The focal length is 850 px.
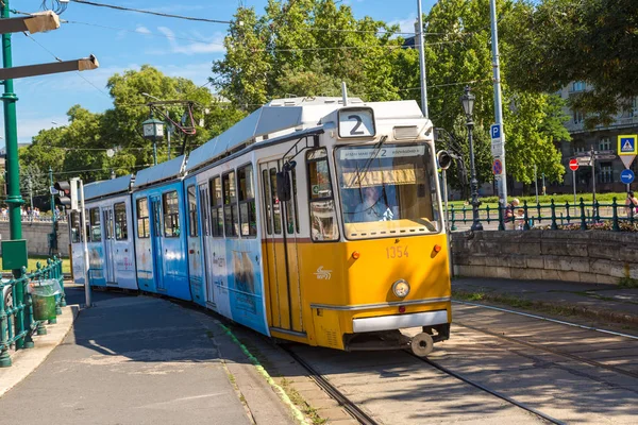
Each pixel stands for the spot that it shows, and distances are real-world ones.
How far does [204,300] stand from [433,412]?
856 centimetres

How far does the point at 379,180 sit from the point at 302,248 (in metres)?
1.24

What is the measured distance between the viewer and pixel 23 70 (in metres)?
9.82

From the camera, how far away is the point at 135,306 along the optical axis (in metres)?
18.2

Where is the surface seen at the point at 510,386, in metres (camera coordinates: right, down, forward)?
(1.85, 1.68, 8.19)

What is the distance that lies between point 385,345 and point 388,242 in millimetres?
1156

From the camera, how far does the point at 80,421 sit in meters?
7.30

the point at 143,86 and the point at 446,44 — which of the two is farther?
the point at 143,86

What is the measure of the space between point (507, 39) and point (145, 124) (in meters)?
18.2

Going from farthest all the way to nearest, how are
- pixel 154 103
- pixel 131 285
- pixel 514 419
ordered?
1. pixel 154 103
2. pixel 131 285
3. pixel 514 419

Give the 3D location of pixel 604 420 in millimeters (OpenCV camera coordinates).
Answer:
(2249, 1637, 6691)

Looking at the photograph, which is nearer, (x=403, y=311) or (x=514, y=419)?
(x=514, y=419)

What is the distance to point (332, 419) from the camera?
7453mm

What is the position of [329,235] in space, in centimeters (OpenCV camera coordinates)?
(11, 25, 947)

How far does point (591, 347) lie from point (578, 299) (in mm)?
4153

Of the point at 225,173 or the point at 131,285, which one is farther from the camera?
the point at 131,285

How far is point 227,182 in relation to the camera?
491 inches

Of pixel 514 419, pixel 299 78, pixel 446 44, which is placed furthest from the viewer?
pixel 446 44

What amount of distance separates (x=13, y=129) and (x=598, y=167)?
2746 inches

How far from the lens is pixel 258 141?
1092cm

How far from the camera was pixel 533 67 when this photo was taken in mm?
16047

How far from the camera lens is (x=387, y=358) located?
10.1 m

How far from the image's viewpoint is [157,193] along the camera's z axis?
60.9ft
